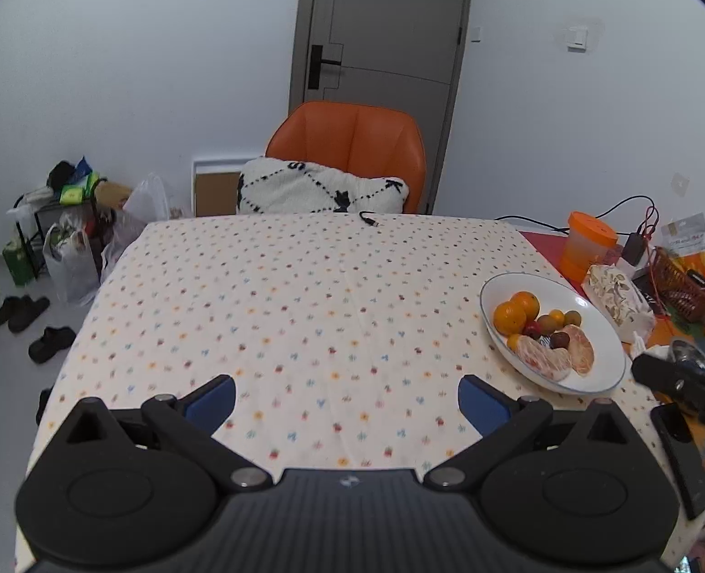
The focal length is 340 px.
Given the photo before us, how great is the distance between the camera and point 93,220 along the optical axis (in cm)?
133.5

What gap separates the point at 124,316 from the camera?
32.0cm

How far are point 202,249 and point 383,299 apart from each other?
264 millimetres

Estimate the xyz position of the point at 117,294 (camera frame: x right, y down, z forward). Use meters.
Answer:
(-0.290, 0.008, 0.347)

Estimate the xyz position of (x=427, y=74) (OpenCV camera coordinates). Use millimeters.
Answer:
(392, -1114, 1500)

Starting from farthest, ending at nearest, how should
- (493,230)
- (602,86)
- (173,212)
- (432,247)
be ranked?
(173,212), (602,86), (493,230), (432,247)

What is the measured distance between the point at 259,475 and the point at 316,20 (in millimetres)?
1753

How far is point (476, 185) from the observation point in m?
1.517

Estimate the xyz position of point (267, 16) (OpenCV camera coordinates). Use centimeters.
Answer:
(-38.9, -126.5, 117.6)

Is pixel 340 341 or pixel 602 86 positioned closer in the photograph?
pixel 340 341

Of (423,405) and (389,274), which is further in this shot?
(389,274)

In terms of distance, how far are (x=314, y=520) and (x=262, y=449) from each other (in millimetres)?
211

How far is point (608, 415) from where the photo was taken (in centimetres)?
7.2

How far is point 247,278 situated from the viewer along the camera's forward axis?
0.405 m

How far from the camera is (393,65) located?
1.444 meters

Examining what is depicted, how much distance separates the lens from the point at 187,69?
4.038 feet

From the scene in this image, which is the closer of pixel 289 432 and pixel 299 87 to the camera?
pixel 289 432

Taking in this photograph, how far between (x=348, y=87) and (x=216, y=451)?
68.67 inches

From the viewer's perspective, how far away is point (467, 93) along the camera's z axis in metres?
1.482

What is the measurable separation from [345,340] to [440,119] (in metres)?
1.717

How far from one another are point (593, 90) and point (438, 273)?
972mm

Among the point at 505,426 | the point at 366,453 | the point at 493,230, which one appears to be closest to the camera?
the point at 505,426

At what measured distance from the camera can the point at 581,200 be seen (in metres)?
0.918
